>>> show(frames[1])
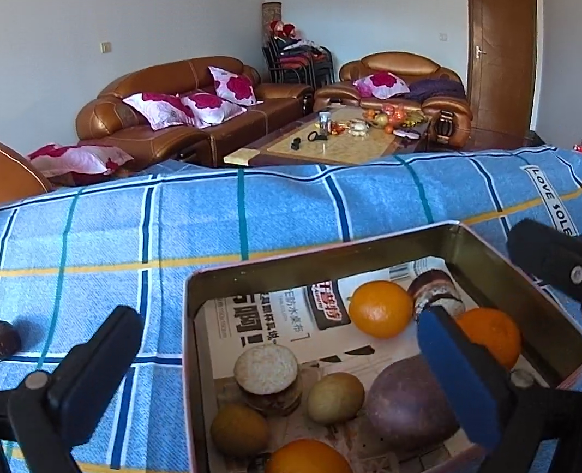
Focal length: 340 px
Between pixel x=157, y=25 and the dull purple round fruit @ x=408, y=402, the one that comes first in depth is the dull purple round fruit @ x=408, y=402.
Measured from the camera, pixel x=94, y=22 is 181 cm away.
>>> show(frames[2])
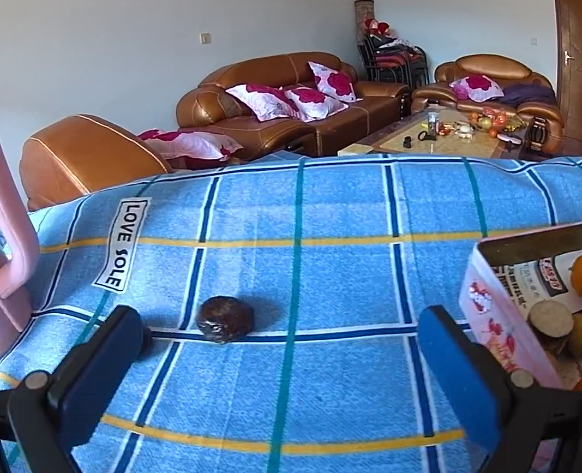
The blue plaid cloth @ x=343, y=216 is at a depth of 27 cm.
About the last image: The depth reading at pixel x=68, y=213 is 31 cm.
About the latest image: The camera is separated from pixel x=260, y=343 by 21 cm.
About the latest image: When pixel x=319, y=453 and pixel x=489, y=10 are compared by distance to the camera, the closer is pixel x=319, y=453.
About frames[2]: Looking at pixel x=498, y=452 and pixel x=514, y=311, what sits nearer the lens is pixel x=498, y=452.
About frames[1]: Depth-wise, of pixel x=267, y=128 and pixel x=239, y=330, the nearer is pixel x=239, y=330.
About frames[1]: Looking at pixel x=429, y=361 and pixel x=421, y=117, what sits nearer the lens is pixel x=429, y=361.
